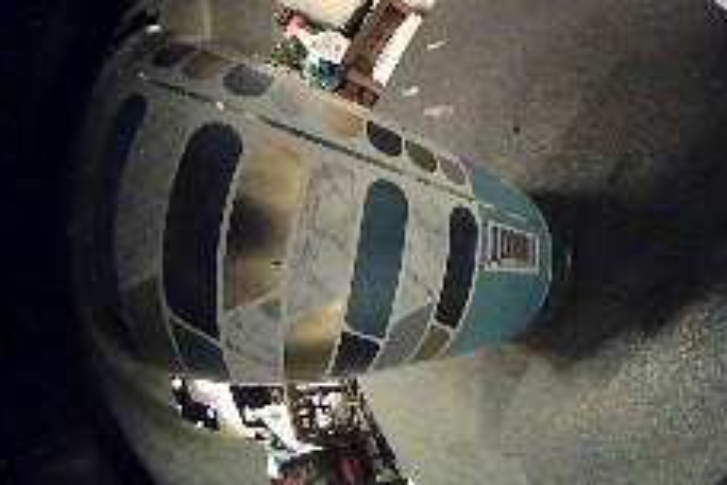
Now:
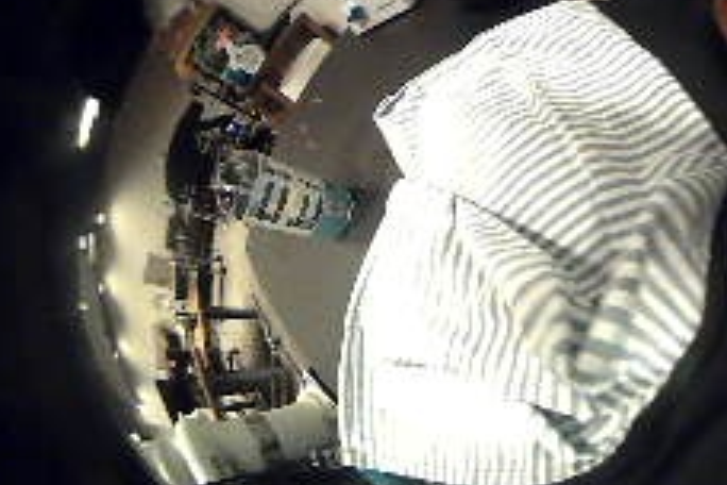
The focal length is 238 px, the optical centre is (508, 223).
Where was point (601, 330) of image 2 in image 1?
moved
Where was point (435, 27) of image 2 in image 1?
out of view
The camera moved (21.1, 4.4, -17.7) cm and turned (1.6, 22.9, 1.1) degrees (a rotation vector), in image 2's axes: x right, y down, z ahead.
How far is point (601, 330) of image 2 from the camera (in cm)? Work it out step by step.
Match in image 1: it moved, so can't triangulate
Depth ≈ 7.1 cm
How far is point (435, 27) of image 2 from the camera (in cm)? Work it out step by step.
Match in image 1: out of view, so can't triangulate
Depth ≈ 30.7 cm
